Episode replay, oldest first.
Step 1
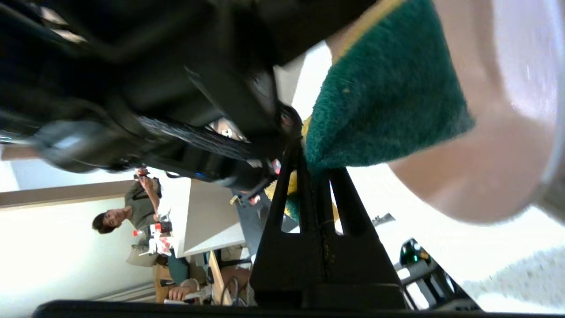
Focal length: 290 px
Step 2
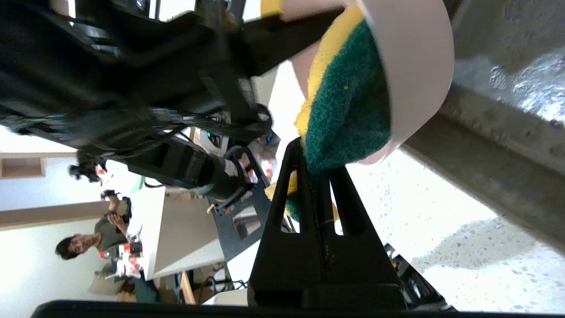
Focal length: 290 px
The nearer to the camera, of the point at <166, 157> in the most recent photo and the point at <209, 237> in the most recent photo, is the point at <166, 157> in the most recent photo.
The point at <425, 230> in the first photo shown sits 27.5 cm from the camera.
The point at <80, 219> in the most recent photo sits 336.7 cm from the camera.
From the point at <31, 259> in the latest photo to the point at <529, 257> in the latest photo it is 424.4 cm.
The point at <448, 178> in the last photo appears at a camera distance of 26.4 cm.
